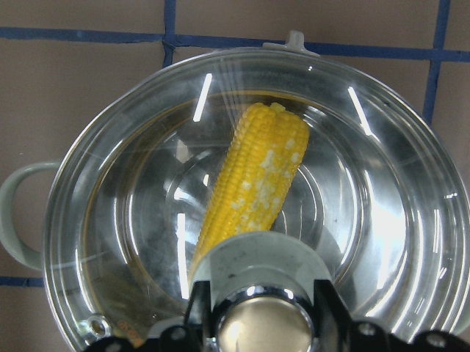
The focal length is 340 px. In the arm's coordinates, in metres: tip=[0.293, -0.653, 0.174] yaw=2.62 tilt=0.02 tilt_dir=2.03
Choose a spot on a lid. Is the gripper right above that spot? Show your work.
Lid: pixel (376, 201)
Going straight down, the gripper lands at: (261, 298)
Error right in the picture ≈ 0.093 m
Error up in the picture ≈ 0.026 m
Picture right, in the arm's axes = (cos(yaw), sin(yaw)) = (cos(2.62), sin(2.62)) = (-0.867, 0.498)
Picture up, in the arm's axes = (-sin(yaw), cos(yaw)) = (-0.498, -0.867)
Move = error right * picture right + error up * picture up = 0.093 * (-0.867, 0.498) + 0.026 * (-0.498, -0.867) = (-0.094, 0.024) m
Goal = tip + move = (0.293, -0.653) + (-0.094, 0.024) = (0.199, -0.629) m
Length of the move = sqrt((-0.094)^2 + 0.024^2) = 0.097 m
Lined up (within 0.02 m)? 0.097 >= 0.02, so no
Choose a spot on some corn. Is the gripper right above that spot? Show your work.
Corn: pixel (266, 150)
Going straight down, the gripper lands at: (261, 298)
Error right in the picture ≈ 0.011 m
Error up in the picture ≈ 0.066 m
Picture right, in the arm's axes = (cos(yaw), sin(yaw)) = (cos(2.62), sin(2.62)) = (-0.867, 0.498)
Picture up, in the arm's axes = (-sin(yaw), cos(yaw)) = (-0.498, -0.867)
Move = error right * picture right + error up * picture up = 0.011 * (-0.867, 0.498) + 0.066 * (-0.498, -0.867) = (-0.042, -0.052) m
Goal = tip + move = (0.293, -0.653) + (-0.042, -0.052) = (0.251, -0.705) m
Length of the move = sqrt((-0.042)^2 + (-0.052)^2) = 0.067 m
Lined up (within 0.02 m)? 0.067 >= 0.02, so no
